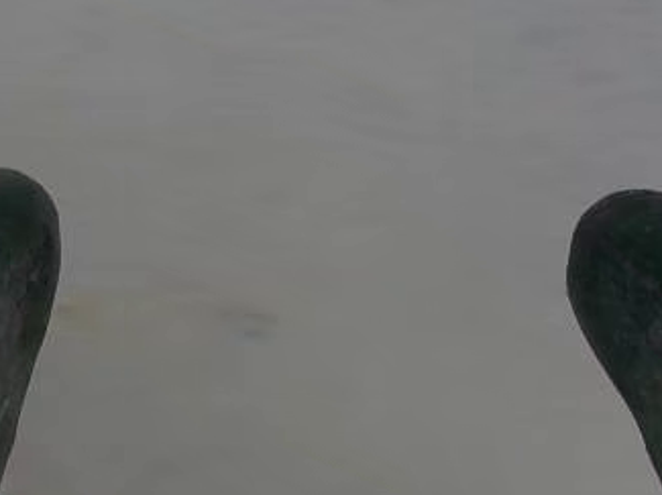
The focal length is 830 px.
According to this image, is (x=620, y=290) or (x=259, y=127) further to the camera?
(x=259, y=127)

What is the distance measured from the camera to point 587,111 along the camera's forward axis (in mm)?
282

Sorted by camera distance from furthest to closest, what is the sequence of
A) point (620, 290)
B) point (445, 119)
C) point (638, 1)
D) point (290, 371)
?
point (290, 371) > point (445, 119) > point (638, 1) > point (620, 290)

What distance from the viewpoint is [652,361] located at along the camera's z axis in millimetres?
90

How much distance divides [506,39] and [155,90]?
0.418ft

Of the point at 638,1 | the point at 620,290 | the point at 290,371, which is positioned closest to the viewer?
the point at 620,290

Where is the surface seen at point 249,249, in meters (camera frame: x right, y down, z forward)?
(-0.033, 0.001, 0.334)

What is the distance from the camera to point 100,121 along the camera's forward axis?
0.31m

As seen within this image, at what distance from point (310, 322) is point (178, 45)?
0.13 meters

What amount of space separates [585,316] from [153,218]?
0.25 metres

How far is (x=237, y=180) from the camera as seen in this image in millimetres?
318

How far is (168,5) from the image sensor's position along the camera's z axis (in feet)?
0.94

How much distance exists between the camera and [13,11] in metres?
0.30

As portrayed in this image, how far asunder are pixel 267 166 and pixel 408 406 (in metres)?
0.12

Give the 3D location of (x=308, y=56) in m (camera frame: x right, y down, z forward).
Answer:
(-0.008, -0.067, 0.287)

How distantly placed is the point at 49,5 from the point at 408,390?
210 mm

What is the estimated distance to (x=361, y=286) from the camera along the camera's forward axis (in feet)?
1.09

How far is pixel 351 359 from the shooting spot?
1.160 ft

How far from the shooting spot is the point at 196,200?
0.33 metres

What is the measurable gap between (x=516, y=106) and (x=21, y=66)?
18.5 centimetres

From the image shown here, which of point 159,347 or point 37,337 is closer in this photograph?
point 37,337

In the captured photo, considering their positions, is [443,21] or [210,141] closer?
[443,21]

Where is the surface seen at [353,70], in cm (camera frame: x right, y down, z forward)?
(0.8, -6.2, 28.7)
